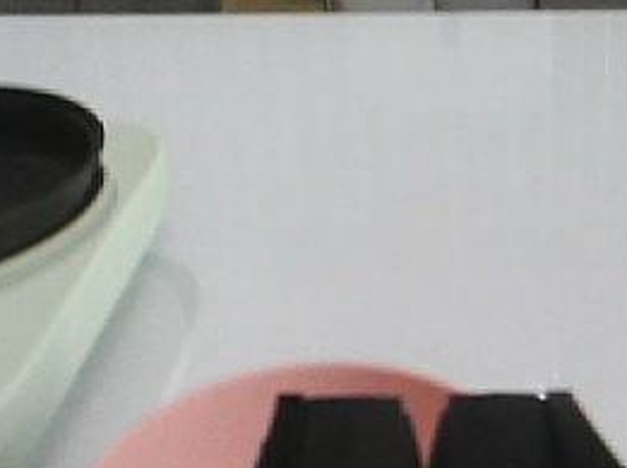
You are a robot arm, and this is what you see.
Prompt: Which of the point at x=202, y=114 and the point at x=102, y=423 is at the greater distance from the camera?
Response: It's the point at x=202, y=114.

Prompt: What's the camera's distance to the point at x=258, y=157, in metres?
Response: Roughly 0.696 m from the viewpoint.

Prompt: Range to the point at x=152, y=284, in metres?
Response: About 0.573 m from the camera.

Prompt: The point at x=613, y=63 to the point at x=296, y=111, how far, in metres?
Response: ~0.226 m

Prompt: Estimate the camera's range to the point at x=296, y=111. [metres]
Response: The point at x=296, y=111 sits about 0.756 m away.

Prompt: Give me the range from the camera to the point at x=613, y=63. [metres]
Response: It's about 0.800 m away.

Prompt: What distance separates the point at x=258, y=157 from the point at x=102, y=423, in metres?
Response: About 0.254 m apart.

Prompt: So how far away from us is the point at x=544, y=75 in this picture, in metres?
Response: Maybe 0.789 m.

